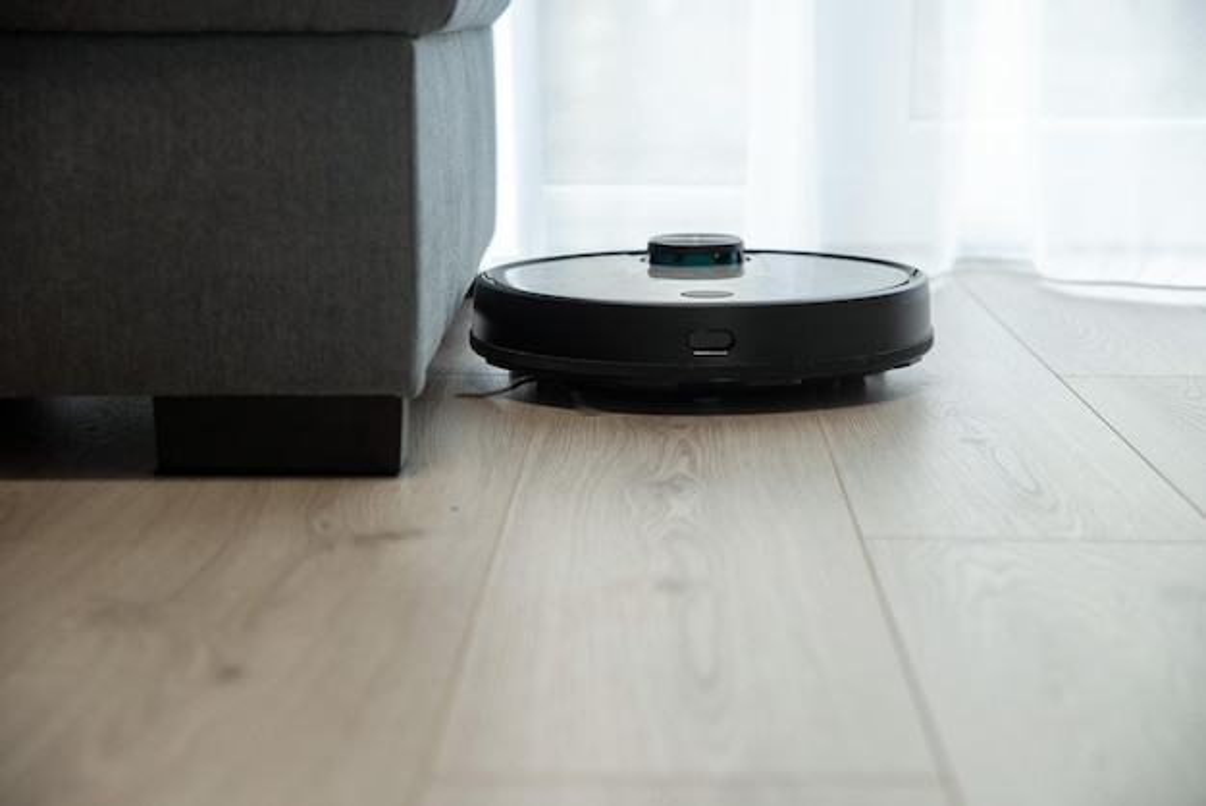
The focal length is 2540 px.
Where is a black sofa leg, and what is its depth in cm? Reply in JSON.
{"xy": [280, 436], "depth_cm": 156.8}
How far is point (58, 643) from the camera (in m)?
1.306
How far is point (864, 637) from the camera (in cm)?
130.5
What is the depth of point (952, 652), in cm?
128.7
